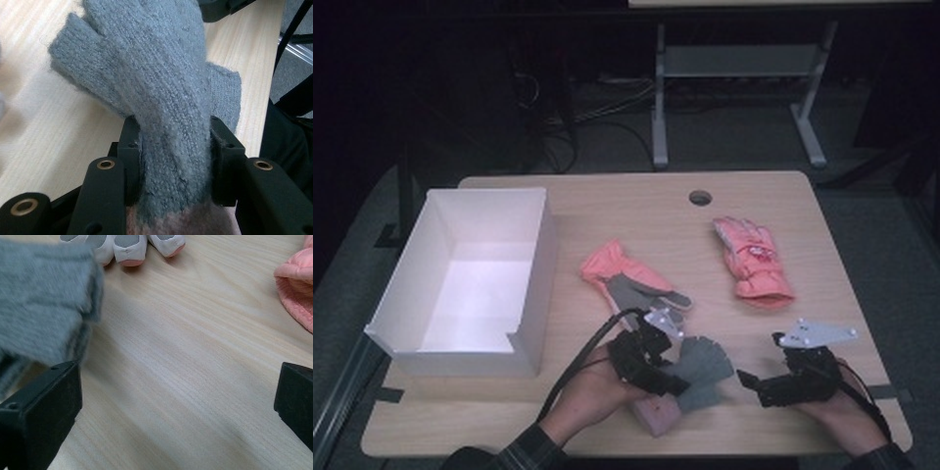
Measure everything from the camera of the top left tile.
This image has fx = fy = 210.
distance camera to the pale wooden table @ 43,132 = 13.2 cm.
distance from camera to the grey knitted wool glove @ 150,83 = 8.1 cm.
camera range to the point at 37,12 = 15.4 cm.
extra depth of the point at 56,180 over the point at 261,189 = 6.6 cm.
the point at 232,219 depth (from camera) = 8.5 cm.
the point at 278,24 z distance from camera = 22.8 cm.
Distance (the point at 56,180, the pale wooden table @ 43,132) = 3.1 cm.
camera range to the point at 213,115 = 11.7 cm.
